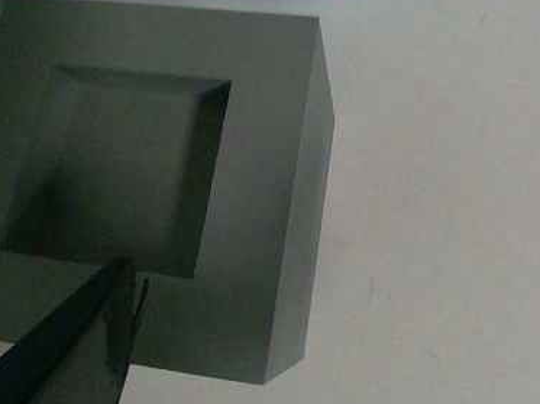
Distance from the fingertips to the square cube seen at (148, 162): 0.07 m.
